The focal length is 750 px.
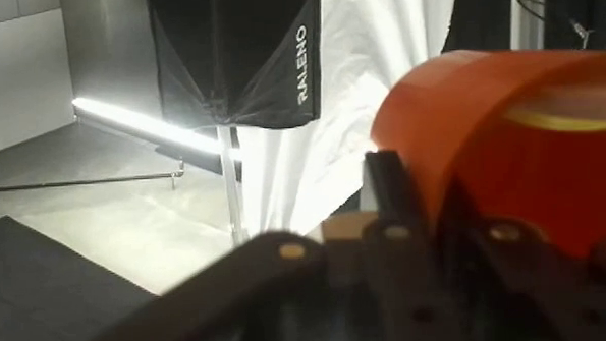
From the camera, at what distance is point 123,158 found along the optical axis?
5456 mm

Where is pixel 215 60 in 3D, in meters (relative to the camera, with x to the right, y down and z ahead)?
(-0.179, -0.225, 1.506)

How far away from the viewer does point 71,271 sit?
14.306 feet

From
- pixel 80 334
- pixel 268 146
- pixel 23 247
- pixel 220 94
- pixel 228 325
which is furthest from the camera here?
pixel 23 247

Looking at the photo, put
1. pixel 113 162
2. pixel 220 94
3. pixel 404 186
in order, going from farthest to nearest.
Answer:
pixel 113 162
pixel 220 94
pixel 404 186

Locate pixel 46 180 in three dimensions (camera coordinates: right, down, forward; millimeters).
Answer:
(-1813, 71, 5217)

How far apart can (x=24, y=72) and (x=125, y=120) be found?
32.28 inches

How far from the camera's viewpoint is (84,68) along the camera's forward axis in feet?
18.66

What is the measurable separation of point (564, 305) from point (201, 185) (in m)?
5.04

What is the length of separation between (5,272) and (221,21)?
3389 millimetres

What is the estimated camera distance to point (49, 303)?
4.13 m

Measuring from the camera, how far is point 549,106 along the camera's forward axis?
180 millimetres

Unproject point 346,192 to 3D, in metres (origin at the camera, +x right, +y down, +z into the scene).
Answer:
(0.141, 0.071, 2.476)

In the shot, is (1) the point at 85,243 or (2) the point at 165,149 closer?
(1) the point at 85,243

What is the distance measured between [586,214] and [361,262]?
9.2 centimetres

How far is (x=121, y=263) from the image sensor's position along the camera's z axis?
442.1cm

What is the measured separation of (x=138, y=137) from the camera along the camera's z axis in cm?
565.0

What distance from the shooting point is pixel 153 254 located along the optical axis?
14.719ft

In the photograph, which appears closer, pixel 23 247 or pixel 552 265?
pixel 552 265

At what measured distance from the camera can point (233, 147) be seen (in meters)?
2.08

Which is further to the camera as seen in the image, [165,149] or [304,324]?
[165,149]

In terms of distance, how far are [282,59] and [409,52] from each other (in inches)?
33.59

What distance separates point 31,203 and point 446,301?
17.232 feet
